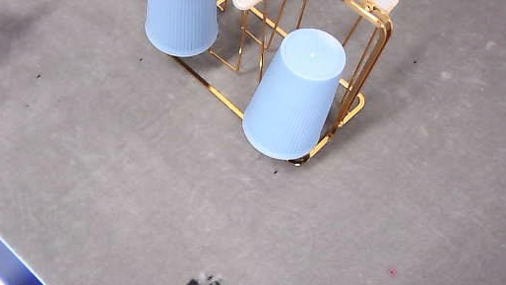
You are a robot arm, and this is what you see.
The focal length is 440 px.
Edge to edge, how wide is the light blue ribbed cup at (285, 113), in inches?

3

